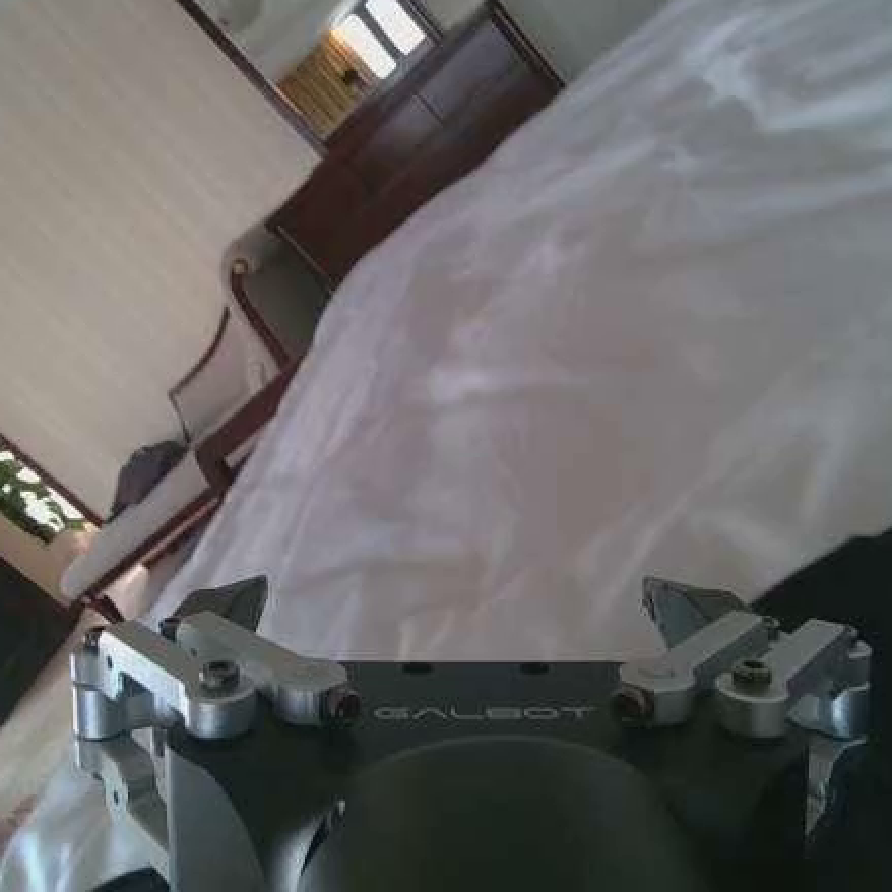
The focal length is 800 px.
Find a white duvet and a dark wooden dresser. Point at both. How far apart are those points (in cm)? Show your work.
White duvet: at (740, 317), depth ≈ 36.6 cm
Dark wooden dresser: at (419, 135), depth ≈ 289.0 cm
Difference across the image ≈ 97.3 cm
Depth difference = 289.0 − 36.6 = 252.4 cm
Straight-line distance = √(difference across the image² + depth difference²) = √(97.3² + 252.4²) = 270.5 cm
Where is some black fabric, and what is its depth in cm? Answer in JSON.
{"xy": [149, 464], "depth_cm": 363.3}
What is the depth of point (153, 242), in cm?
366.2
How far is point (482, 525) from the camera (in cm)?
39.0
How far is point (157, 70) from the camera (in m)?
3.331
